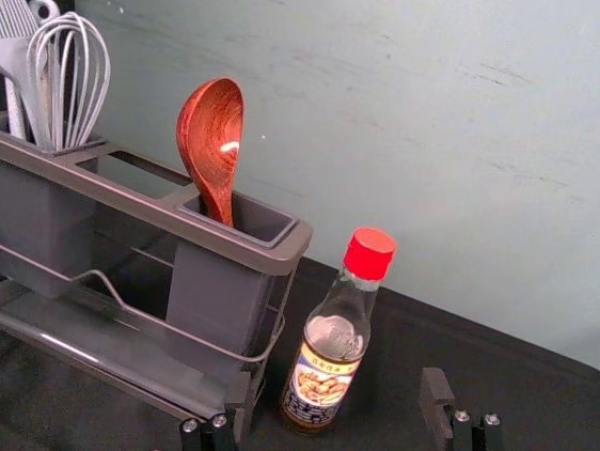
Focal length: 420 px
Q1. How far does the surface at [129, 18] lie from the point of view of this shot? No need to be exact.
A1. The camera is 80 cm from the surface at [129, 18].

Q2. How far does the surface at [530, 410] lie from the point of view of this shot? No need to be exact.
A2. The camera is 42 cm from the surface at [530, 410].

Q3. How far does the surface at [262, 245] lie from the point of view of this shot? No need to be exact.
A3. The camera is 24 cm from the surface at [262, 245].

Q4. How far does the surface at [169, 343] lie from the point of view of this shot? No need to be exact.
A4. The camera is 30 cm from the surface at [169, 343].

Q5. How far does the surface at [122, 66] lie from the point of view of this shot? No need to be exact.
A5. The camera is 85 cm from the surface at [122, 66].

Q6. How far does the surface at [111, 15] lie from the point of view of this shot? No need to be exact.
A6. The camera is 81 cm from the surface at [111, 15].

